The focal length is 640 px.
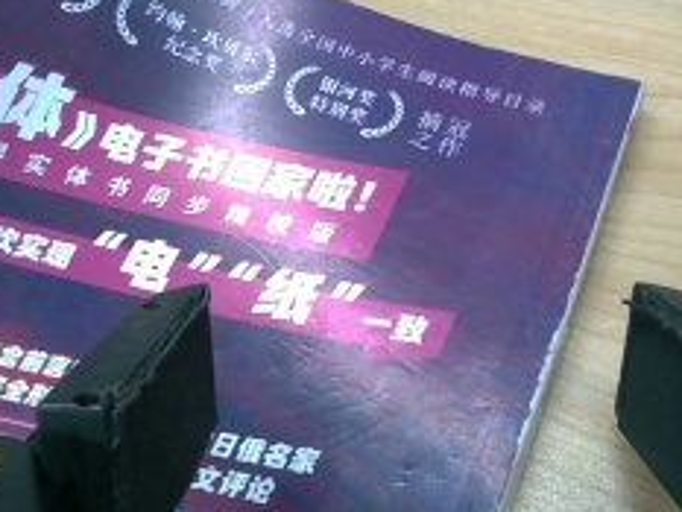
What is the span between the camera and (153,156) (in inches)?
5.94

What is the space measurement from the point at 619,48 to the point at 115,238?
131 mm

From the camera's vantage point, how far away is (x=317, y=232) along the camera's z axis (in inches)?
5.48

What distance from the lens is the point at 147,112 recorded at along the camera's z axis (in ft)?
0.513

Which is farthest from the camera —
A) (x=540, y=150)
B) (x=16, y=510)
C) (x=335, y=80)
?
(x=335, y=80)

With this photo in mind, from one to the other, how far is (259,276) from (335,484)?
0.046 metres

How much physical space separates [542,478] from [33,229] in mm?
118

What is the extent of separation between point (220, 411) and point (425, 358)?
0.040 meters

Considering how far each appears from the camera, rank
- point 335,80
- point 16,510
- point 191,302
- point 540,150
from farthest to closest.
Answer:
point 335,80, point 540,150, point 191,302, point 16,510

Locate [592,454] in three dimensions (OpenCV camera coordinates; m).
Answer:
(0.044, 0.035, 0.107)

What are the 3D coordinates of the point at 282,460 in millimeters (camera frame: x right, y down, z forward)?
(-10, 37, 113)

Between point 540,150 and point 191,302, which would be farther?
point 540,150

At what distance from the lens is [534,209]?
130 millimetres

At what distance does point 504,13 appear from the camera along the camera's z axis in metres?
0.182

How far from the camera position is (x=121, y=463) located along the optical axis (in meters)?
0.064

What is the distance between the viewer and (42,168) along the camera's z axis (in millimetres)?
150

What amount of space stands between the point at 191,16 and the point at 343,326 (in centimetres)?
9.3

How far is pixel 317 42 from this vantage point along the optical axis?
0.536 ft

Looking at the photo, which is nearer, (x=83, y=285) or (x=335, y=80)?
(x=83, y=285)

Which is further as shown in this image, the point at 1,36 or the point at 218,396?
the point at 1,36

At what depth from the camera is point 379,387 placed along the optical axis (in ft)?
0.385

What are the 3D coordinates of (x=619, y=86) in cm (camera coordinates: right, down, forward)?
(6.3, -3.8, 14.3)

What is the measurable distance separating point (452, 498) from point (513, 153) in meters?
0.075
